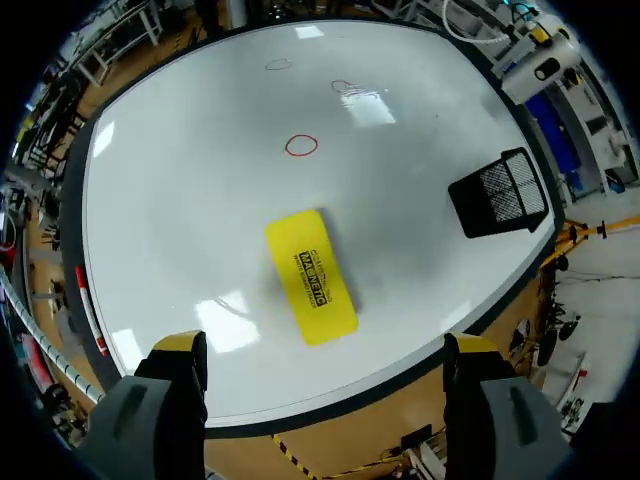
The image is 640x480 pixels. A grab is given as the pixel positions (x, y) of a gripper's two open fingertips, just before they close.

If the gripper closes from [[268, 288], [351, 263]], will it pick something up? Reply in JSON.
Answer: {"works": true}

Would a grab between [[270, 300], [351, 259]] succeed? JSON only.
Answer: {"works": true}

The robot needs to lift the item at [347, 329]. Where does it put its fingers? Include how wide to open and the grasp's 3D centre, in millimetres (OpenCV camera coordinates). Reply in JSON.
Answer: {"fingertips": [[274, 290], [346, 264]], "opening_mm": 70, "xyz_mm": [-13, 30, 188]}

